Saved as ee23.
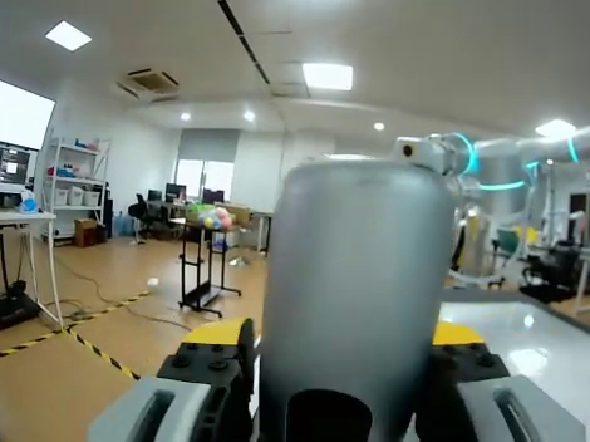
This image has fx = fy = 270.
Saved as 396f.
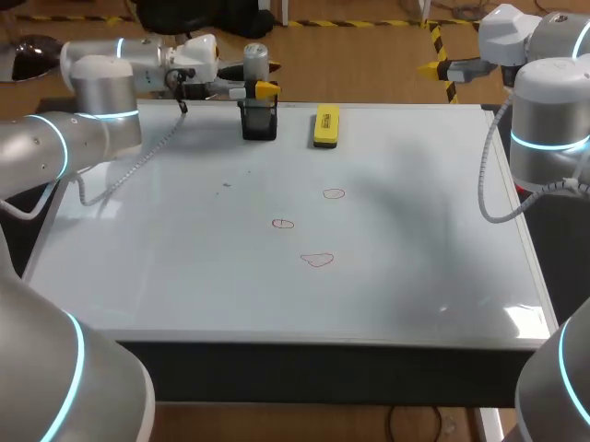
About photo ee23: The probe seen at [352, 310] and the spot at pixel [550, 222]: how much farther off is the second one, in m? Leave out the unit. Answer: 3.13
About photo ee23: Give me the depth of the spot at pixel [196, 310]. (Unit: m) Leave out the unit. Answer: 2.11
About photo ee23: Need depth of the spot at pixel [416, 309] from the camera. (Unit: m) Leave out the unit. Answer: 0.07
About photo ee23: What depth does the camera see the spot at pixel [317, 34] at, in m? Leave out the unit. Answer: 2.12
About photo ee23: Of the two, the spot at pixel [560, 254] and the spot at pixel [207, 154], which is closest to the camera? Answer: spot at pixel [560, 254]
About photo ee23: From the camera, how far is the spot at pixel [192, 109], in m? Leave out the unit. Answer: 4.28
